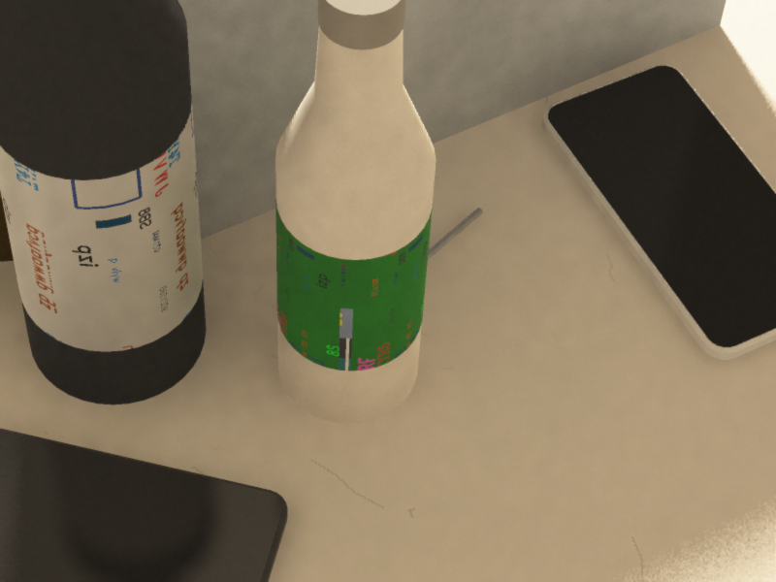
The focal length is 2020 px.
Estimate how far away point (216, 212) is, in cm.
89.6
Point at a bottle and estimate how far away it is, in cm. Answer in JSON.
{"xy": [353, 221], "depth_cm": 73.9}
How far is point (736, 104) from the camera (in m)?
0.964
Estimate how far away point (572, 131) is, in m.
0.940
